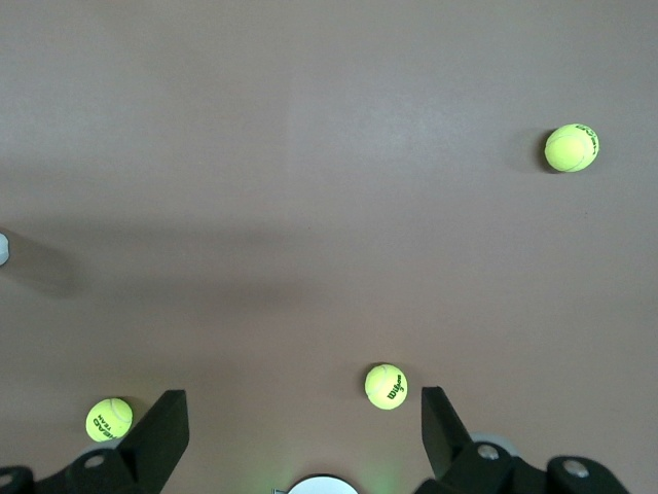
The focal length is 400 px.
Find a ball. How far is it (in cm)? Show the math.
Pixel: (572, 146)
Endpoints: (572, 125), (572, 171)
Apparent size = 171 - 125 = 46 px
Actual size ~ 6.4 cm
Distance = focal length * actual size / apparent size = 400 * 6.4 / 46 = 55.7 cm
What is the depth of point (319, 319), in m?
0.656
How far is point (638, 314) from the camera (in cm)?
64.6
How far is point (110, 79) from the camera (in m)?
0.584
